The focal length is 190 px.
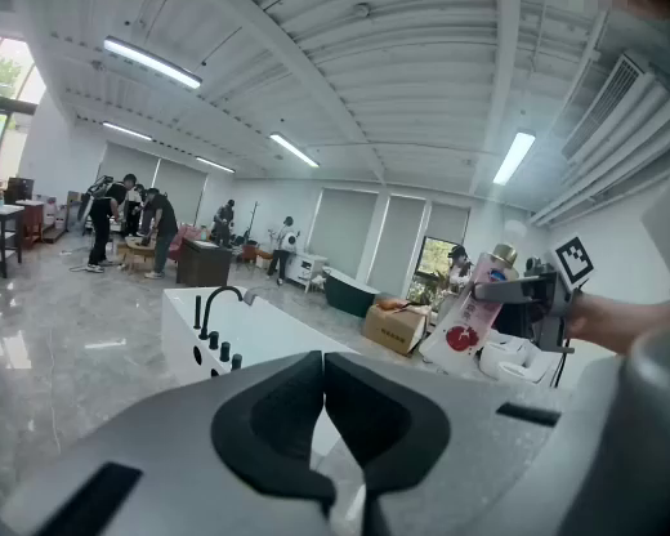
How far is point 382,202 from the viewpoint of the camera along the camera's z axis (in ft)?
13.723

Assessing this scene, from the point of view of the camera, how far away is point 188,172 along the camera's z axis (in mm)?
4399

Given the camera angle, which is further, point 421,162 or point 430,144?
point 421,162

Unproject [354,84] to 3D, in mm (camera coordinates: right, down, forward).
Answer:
(241, -1956, 1589)

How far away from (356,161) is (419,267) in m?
2.579

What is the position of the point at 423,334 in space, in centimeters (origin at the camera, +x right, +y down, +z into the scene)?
(120.4, 91.0, 248.8)

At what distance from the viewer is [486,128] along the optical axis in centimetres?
160.1

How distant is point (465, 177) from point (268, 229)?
4995 millimetres

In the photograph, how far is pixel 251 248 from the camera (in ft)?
17.030

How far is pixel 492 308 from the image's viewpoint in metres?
0.227

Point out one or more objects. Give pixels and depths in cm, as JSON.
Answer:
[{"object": "bathtub", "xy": [241, 336], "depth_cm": 163.9}, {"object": "bottle", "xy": [473, 308], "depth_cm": 23.9}]

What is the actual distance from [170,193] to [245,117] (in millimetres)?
3614

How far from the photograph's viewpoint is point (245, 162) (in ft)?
15.819

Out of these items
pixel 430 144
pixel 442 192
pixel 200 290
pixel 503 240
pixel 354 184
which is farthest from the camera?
pixel 354 184

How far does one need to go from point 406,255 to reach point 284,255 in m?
2.701

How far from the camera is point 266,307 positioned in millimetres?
1605

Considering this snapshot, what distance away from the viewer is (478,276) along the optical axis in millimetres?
249

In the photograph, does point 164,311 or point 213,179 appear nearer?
point 164,311
